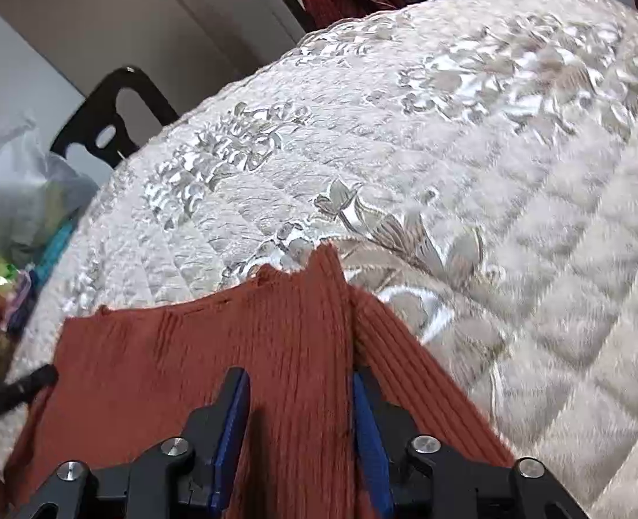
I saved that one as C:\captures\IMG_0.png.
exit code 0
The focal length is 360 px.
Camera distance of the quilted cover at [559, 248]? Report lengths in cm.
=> about 11.5 centimeters
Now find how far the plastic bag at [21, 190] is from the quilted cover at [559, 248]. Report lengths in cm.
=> about 95.6 centimeters
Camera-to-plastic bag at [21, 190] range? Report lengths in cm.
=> about 61.6 centimeters
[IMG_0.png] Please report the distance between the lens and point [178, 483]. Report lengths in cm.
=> about 6.4 centimeters
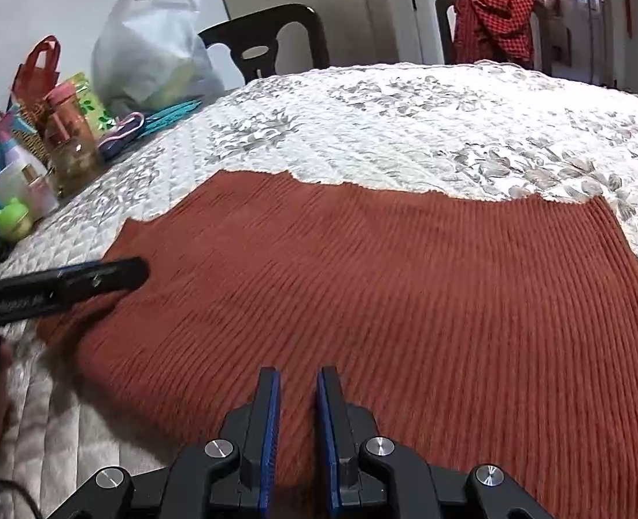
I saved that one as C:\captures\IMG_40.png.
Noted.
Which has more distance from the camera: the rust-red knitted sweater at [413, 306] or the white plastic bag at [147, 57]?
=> the white plastic bag
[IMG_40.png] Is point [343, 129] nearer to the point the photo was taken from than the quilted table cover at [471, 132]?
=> no
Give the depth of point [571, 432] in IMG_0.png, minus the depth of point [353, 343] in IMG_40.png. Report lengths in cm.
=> -5.7 centimeters
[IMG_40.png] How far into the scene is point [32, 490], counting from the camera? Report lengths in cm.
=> about 11.2 centimeters
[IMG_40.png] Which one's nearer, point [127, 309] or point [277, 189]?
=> point [127, 309]
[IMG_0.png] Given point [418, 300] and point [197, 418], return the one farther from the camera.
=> point [418, 300]
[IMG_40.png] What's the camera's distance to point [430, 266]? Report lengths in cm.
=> about 16.4 centimeters
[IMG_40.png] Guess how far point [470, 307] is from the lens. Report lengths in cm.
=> about 13.9 centimeters
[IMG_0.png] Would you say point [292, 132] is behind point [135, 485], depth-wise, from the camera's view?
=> yes
